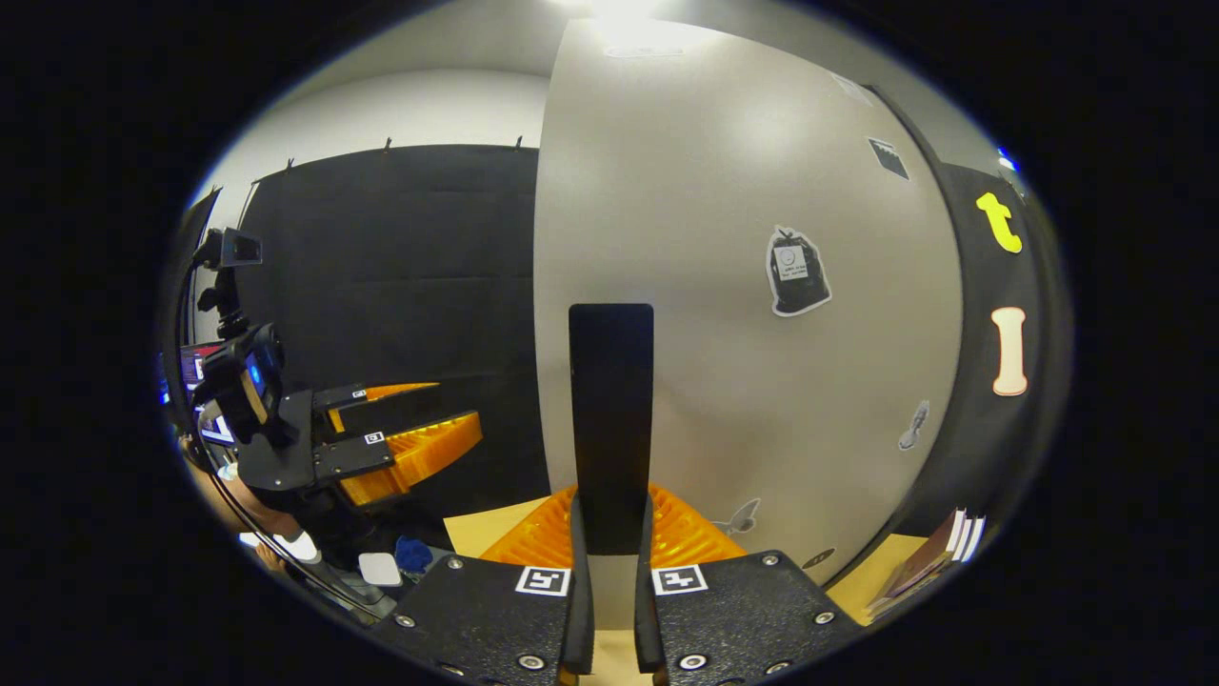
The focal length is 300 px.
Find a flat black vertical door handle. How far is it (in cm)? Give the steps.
Position in the image: (612, 420)
Edge pixels: (573, 430), (651, 430)
Apparent size = 651 - 573 = 78 px
True size ≈ 2.9 cm
Depth = focal length * true size / apparent size = 300 * 2.9 / 78 = 11.2 cm
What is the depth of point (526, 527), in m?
0.092
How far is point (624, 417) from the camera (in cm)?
10.8
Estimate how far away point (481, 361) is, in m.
0.547
